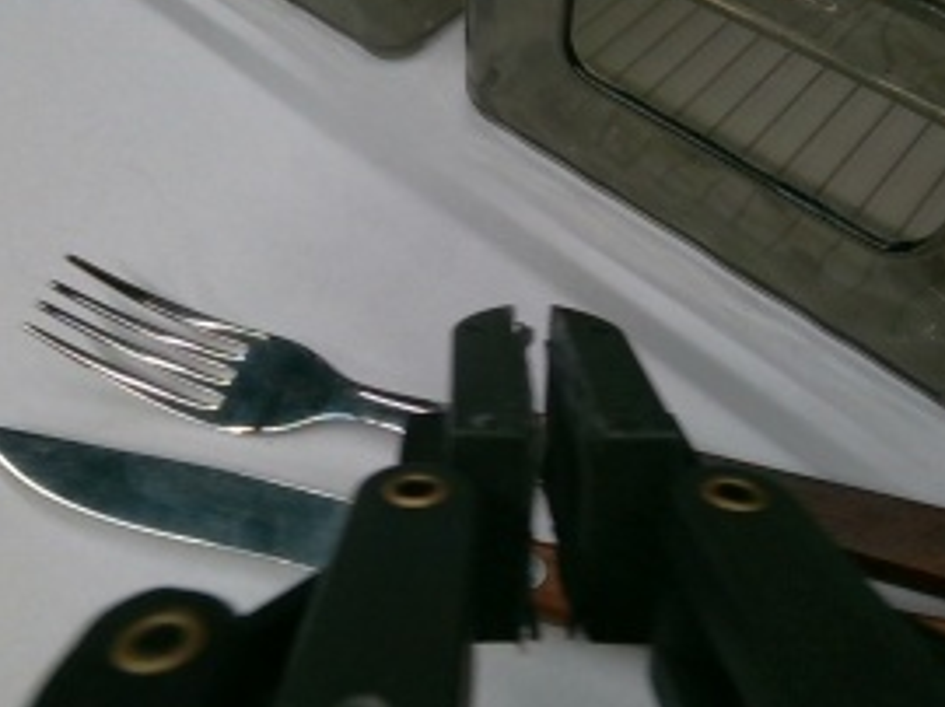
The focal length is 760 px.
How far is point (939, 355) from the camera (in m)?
0.148
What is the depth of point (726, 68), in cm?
21.1
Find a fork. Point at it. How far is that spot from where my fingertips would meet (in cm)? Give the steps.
Where the fingertips would meet: at (514, 356), depth: about 11.2 cm
Fork: at (239, 379), depth: about 16.7 cm
Ahead = object depth - fingertip depth = 16.7 - 11.2 = 5.5 cm
Right of the fingertips: about -5.6 cm
Down from the fingertips: about 0.8 cm
Straight-line distance = sqrt(ahead^2 + right^2 + down^2) = sqrt(5.5^2 + (-5.6)^2 + 0.8^2) = 7.9 cm
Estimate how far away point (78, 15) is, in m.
0.239
